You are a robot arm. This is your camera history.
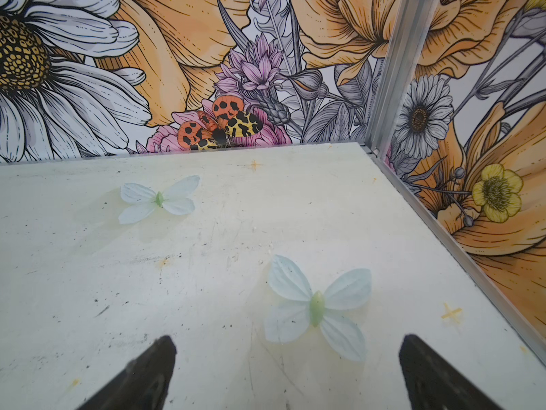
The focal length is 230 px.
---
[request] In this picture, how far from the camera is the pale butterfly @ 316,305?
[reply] 8.1 inches
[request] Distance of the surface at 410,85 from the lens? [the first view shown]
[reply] 15.1 inches
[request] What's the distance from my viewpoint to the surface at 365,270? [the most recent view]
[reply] 9.1 inches
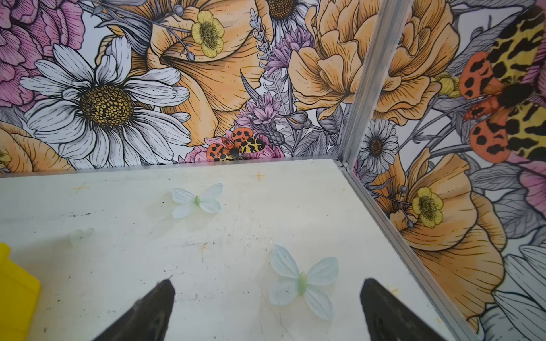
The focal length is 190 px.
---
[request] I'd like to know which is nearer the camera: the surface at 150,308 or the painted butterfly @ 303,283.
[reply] the surface at 150,308
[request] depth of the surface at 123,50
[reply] 13.8 inches
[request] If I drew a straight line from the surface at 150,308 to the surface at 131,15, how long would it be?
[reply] 17.3 inches
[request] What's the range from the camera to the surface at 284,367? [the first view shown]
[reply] 6.7 inches
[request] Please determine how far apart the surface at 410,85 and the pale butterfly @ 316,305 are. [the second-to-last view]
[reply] 15.1 inches
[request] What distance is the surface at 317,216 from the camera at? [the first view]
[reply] 11.4 inches
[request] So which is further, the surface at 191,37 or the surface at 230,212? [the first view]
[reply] the surface at 191,37
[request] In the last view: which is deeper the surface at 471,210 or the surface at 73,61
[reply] the surface at 73,61
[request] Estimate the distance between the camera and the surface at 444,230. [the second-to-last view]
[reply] 13.1 inches
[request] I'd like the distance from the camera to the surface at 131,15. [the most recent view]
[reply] 12.8 inches
